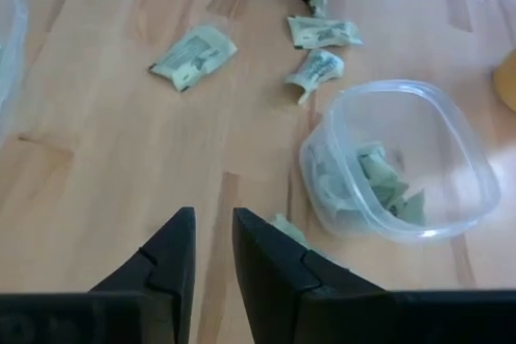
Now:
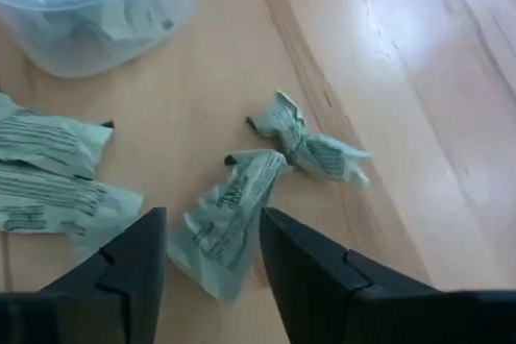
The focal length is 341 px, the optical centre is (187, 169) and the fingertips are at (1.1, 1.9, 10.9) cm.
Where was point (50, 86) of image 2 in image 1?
[318, 228]
